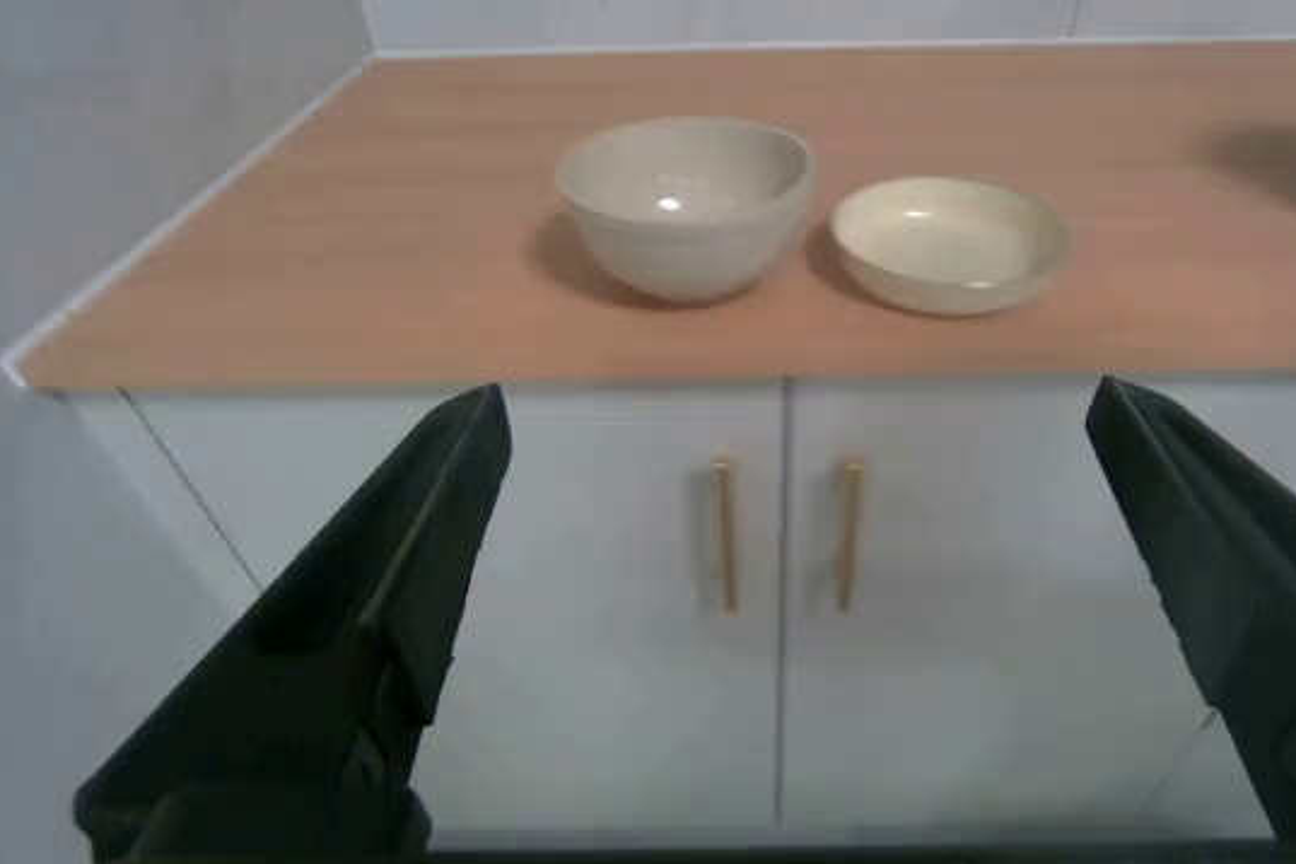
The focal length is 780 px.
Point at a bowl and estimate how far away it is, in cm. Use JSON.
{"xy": [686, 189], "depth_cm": 51.0}
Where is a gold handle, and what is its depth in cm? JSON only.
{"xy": [853, 462], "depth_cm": 51.1}
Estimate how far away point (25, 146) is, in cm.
44.5
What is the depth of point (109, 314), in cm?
46.7
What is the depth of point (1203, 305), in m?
0.462
